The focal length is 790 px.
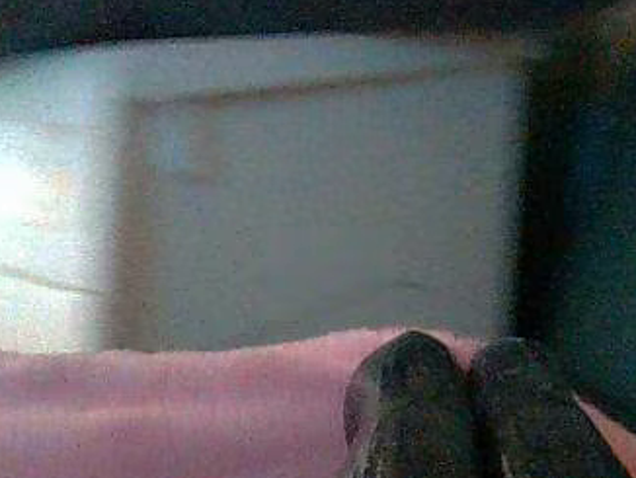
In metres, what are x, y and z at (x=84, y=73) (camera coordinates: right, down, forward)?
(-0.104, -0.074, 0.380)

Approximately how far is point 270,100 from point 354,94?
6.9cm

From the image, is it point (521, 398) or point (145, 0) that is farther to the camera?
point (145, 0)

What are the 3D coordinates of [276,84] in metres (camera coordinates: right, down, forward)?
(-0.021, -0.080, 0.432)

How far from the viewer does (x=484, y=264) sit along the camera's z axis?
636mm

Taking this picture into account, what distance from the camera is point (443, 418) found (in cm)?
7.2

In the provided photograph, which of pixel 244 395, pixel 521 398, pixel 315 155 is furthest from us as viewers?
pixel 315 155

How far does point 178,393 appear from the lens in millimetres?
112

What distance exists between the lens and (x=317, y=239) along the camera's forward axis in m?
0.48

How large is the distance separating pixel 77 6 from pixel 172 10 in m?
0.04

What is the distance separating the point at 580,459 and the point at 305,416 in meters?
0.05

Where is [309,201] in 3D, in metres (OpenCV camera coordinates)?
(-0.004, -0.021, 0.467)

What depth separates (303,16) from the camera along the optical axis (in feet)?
1.42

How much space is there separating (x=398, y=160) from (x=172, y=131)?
181 millimetres

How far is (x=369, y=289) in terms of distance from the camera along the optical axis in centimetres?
52.6

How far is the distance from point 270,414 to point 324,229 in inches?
14.79

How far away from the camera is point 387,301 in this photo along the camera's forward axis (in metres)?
0.54

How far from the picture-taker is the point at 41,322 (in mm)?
393

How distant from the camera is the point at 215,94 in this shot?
404 millimetres

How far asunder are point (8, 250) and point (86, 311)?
69 millimetres

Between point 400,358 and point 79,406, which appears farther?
point 79,406

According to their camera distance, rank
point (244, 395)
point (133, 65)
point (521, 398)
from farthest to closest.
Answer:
point (133, 65)
point (244, 395)
point (521, 398)
